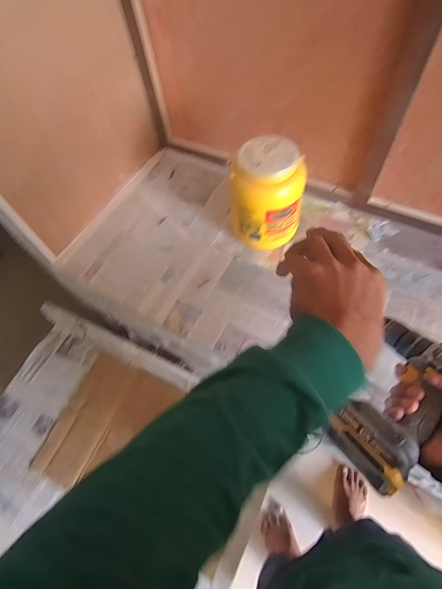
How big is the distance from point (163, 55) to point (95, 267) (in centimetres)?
53.1

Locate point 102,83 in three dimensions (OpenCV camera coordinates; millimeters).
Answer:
(-263, -468, 712)

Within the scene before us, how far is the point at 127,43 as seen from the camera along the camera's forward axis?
74.1cm

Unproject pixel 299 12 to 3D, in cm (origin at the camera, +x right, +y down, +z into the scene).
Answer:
(14.4, -51.4, 58.3)

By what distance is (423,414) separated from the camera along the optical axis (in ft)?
1.339

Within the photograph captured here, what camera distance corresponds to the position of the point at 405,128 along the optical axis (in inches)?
25.35

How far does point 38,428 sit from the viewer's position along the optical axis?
88.5cm

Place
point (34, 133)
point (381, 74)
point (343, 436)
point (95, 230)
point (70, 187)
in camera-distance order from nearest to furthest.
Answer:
point (343, 436) < point (381, 74) < point (34, 133) < point (70, 187) < point (95, 230)

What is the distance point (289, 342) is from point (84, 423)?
0.841 meters

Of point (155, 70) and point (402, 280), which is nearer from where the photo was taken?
point (402, 280)

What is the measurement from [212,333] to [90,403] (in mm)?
473

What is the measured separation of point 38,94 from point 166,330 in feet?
1.732

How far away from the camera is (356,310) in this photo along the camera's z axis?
249 mm

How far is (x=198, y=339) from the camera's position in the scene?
0.692 metres

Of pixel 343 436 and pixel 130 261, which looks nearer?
pixel 343 436

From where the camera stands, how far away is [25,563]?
0.150 metres

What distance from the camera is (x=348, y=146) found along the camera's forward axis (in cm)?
71.6

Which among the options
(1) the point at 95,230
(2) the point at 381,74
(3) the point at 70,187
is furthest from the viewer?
(1) the point at 95,230

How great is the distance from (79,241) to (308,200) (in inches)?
24.02

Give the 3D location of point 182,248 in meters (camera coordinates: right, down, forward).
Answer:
(-0.097, -0.115, 0.800)

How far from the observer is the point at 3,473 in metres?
0.822

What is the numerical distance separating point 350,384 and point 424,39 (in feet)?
1.851

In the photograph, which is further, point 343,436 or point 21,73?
point 21,73
